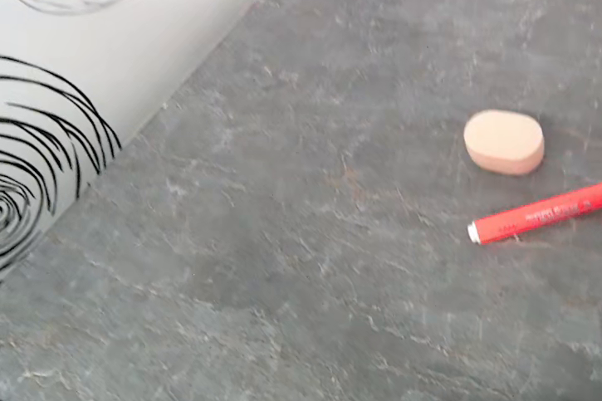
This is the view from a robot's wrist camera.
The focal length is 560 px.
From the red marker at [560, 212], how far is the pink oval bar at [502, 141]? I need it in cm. Looks like 6.4 cm.
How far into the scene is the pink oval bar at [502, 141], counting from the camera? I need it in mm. Somewhere near 420 mm.
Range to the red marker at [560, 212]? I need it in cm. 38.9 cm, roughly.
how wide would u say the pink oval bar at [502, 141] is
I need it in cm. 6.2 cm or so.
